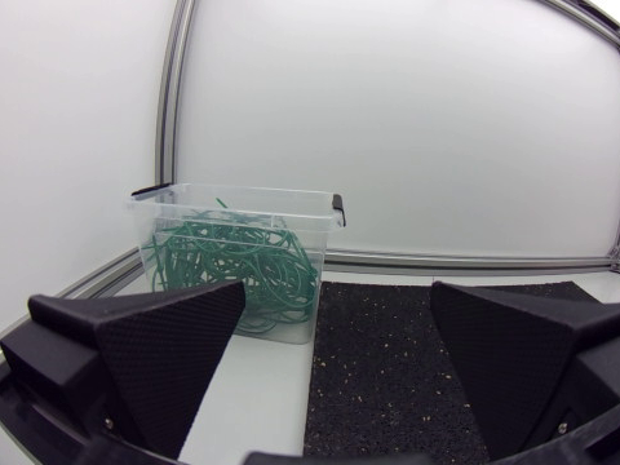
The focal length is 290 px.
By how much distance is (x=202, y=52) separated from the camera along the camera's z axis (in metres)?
0.548

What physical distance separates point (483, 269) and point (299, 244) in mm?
503

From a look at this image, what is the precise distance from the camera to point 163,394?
61 millimetres

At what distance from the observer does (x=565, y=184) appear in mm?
551

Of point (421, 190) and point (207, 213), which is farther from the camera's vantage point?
point (421, 190)

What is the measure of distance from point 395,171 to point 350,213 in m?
0.133

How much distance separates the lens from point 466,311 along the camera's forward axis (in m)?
0.077

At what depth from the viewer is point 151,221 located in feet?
1.072

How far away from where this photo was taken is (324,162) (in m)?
0.596

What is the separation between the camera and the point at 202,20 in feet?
1.716

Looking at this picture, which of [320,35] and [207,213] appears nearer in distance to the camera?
[207,213]

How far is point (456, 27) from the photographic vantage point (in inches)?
18.84

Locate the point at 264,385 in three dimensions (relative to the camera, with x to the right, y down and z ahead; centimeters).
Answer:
(-5.2, 16.6, 28.5)

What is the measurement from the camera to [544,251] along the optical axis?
1.986 ft

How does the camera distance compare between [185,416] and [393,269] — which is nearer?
[185,416]

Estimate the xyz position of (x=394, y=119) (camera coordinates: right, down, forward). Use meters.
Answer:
(0.174, -0.235, 0.558)

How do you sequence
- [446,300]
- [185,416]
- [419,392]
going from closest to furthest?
[185,416] < [446,300] < [419,392]

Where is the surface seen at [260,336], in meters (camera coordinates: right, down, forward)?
(-0.067, 0.138, 0.368)

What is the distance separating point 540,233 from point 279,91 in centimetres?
73.6

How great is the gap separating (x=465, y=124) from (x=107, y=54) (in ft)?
2.388

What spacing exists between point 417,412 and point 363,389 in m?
0.063

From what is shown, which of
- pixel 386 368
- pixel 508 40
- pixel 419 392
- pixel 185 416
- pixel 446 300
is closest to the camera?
pixel 185 416

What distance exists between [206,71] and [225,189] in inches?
12.36
